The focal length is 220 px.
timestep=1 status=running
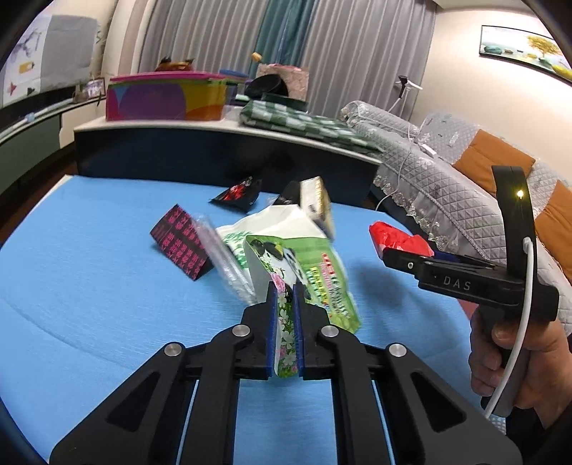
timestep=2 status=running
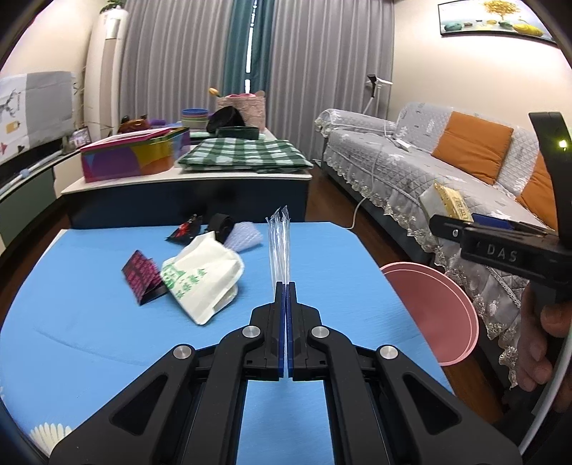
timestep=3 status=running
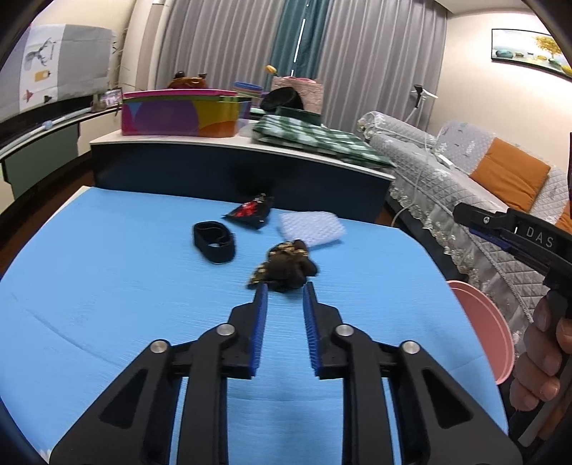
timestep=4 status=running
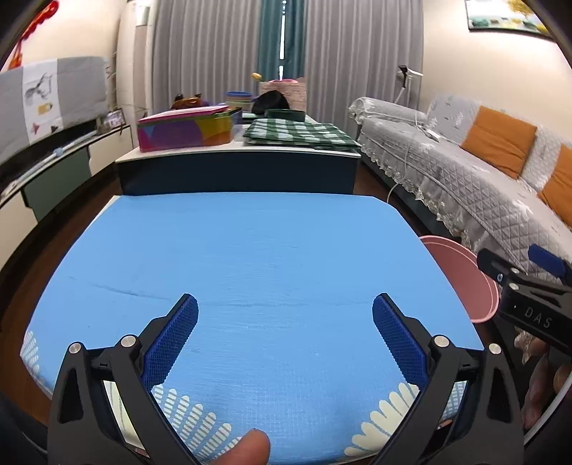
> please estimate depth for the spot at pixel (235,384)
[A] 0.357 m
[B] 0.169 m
B
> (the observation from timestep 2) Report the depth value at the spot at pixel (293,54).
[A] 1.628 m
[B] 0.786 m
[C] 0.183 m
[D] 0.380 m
A
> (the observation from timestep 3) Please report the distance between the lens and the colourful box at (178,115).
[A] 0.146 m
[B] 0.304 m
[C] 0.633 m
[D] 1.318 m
B
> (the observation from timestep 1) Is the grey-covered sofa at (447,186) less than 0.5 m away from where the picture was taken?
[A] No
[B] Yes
A
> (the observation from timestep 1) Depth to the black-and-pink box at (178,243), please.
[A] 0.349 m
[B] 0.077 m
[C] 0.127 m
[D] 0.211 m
D
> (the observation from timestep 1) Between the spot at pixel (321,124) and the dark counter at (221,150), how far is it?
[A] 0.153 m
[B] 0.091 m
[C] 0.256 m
C
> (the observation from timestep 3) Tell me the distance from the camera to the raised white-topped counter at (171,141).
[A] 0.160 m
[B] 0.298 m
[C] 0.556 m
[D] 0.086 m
B
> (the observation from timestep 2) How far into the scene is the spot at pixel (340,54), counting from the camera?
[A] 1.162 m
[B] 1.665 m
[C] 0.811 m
B
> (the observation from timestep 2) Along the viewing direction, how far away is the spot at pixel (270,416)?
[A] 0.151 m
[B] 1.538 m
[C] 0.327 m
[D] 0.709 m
A
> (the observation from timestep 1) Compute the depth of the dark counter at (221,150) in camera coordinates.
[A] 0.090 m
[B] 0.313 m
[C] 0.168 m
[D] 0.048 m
B
